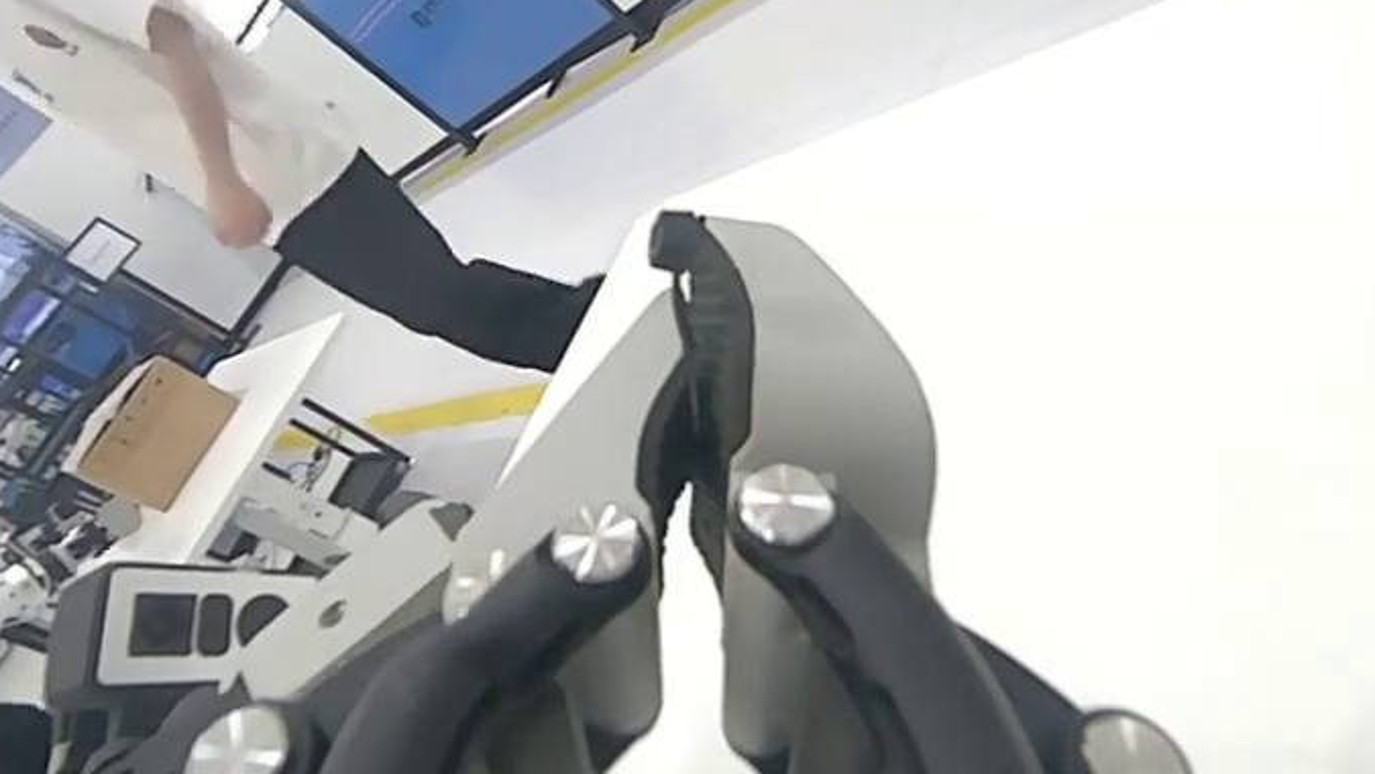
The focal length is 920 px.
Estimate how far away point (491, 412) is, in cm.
234.8
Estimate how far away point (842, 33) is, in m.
2.182
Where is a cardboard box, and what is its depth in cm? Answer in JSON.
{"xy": [157, 420], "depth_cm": 162.4}
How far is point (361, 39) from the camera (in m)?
3.845
